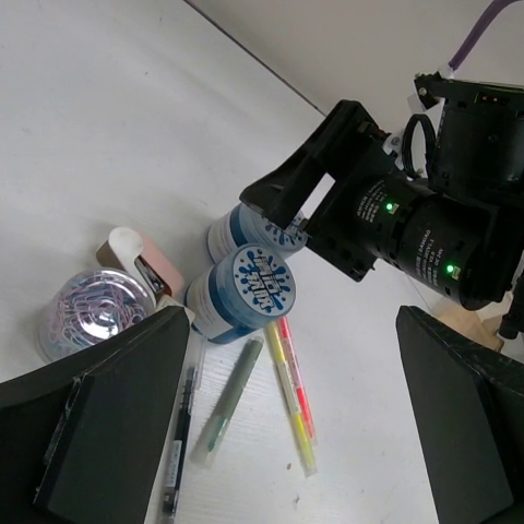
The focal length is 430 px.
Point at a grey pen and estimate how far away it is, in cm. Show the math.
Position in the image: (211, 437)
Edge pixels: (199, 462), (256, 338)
Size in the image = √((256 − 199)² + (462 − 338)²) = 136 px
Actual size ≈ 11.0 cm
Distance = focal length × actual size ÷ size in the image = 430 × 11.0 ÷ 136 = 34.8 cm
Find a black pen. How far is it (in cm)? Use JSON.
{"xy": [171, 485], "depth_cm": 28.4}
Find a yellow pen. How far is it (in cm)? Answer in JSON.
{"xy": [302, 452], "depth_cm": 37.3}
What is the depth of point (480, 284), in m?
0.230
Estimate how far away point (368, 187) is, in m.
0.286
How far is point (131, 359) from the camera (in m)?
0.101
